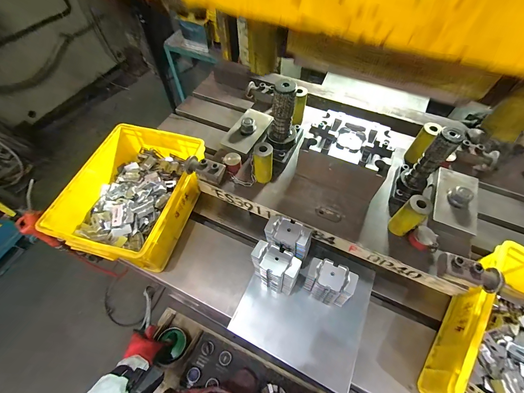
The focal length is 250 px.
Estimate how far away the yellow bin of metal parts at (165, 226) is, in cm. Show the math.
Endpoints: (157, 129), (96, 255)
Real size: about 35.9 cm
Size in the image = sqrt((157 - 96)^2 + (255 - 129)^2) = 140 px
Distance from the camera = focal length * real size / size in the image = 250 * 35.9 / 140 = 64.1 cm
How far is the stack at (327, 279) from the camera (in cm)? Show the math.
Endpoints: (307, 273), (354, 292)
Real size: about 10.8 cm
Size in the image = sqrt((354 - 307)^2 + (292 - 273)^2) = 51 px
Distance from the camera = focal length * real size / size in the image = 250 * 10.8 / 51 = 52.9 cm
